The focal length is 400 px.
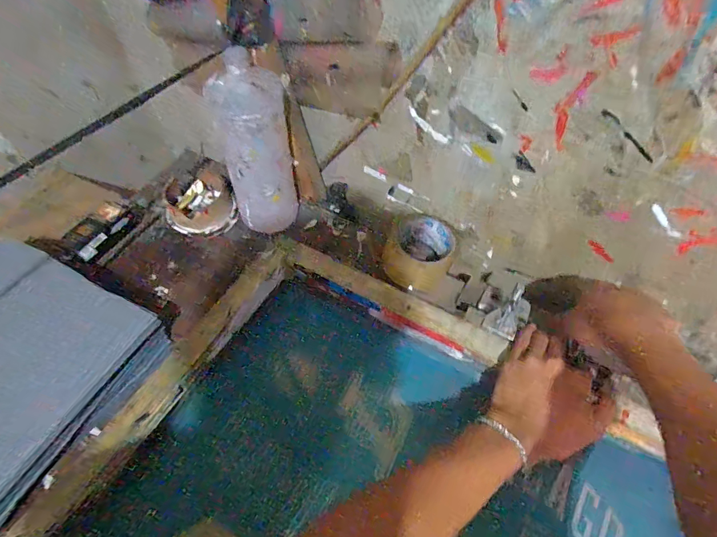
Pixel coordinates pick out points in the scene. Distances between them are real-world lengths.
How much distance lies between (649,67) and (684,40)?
0.082ft

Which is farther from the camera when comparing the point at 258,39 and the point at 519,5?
the point at 258,39

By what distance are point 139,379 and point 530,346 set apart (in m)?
0.415

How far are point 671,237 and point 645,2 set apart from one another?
0.217 metres

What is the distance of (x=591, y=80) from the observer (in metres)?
0.332

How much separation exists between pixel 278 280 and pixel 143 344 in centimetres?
16.0

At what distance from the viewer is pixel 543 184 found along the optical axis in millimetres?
421

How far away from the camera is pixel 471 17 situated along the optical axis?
345 millimetres

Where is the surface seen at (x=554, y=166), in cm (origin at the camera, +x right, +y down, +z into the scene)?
(19.7, -10.3, 40.2)

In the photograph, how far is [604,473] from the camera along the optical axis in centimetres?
39.3

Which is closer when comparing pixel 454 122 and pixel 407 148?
pixel 454 122

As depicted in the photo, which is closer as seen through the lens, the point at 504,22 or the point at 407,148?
the point at 504,22

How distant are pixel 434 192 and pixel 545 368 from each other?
0.250 m

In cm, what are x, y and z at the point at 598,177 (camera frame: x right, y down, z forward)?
(23.1, -8.8, 38.5)

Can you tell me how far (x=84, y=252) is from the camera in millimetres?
481

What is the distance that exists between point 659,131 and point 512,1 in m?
0.161

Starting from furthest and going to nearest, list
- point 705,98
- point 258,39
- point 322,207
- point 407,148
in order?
point 322,207, point 407,148, point 258,39, point 705,98

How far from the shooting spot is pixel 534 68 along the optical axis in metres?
0.349

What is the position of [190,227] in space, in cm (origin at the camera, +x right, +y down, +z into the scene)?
(-22.6, -5.6, 53.7)

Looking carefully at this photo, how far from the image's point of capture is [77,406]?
1.243 feet

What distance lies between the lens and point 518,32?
0.335 m

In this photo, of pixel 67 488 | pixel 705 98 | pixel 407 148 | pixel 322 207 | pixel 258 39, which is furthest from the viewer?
pixel 322 207

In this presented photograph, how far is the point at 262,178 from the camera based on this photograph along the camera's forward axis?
47.8 centimetres
